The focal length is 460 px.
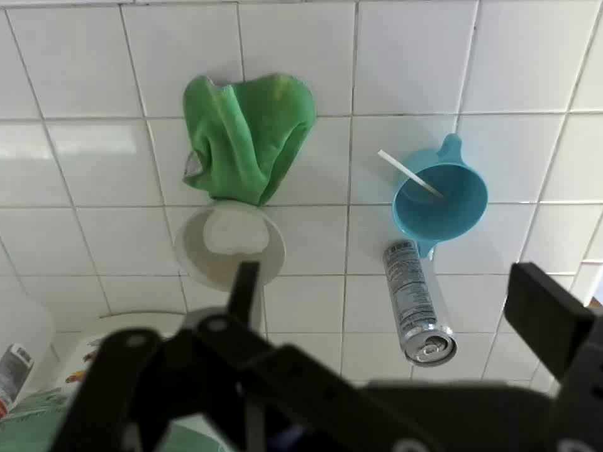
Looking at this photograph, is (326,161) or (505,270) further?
(505,270)

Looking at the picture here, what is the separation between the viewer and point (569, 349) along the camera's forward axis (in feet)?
0.414

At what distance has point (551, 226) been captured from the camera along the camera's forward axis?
57.8 cm

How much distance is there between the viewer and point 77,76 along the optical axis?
478 mm

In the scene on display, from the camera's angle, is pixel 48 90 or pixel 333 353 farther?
pixel 333 353

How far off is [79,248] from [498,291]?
57.3 centimetres

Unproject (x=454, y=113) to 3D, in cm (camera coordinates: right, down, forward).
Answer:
(16.4, -12.1, 49.5)

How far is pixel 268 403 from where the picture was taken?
0.091 m

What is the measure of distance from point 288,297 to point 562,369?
0.534 m

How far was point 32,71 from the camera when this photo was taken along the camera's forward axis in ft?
1.563

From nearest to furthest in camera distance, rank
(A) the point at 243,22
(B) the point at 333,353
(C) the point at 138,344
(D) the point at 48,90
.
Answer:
(C) the point at 138,344 → (A) the point at 243,22 → (D) the point at 48,90 → (B) the point at 333,353

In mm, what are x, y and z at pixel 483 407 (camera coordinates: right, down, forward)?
(36, 35, 90)

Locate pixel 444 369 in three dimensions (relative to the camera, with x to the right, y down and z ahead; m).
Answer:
(0.230, 0.230, 0.741)

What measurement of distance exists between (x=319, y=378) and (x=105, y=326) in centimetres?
63.7

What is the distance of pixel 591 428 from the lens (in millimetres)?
74

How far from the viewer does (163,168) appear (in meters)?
0.538

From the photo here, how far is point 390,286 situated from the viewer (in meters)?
0.545

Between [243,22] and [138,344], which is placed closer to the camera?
[138,344]

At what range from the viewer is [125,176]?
1.786ft

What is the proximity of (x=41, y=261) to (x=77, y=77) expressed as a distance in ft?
0.903

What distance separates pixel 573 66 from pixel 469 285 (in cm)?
29.9

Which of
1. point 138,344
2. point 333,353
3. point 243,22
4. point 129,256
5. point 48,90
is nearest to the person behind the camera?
point 138,344

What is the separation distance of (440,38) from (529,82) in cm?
10.7
